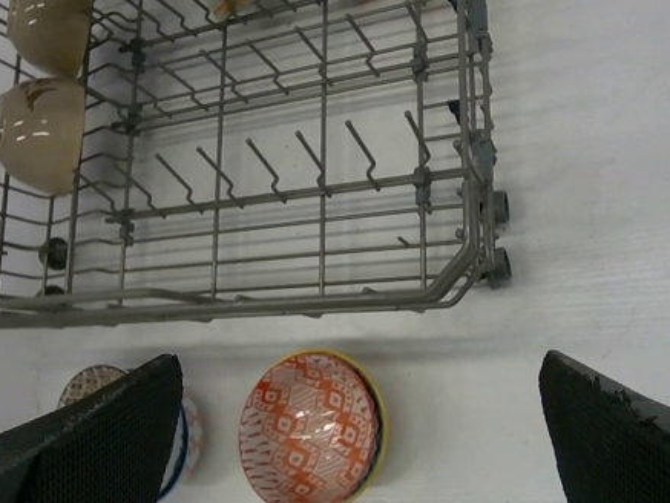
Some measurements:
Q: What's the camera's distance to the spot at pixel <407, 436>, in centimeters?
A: 47.7
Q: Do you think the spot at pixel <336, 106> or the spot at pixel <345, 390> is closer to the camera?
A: spot at pixel <345, 390>
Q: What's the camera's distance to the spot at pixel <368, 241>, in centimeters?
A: 51.8
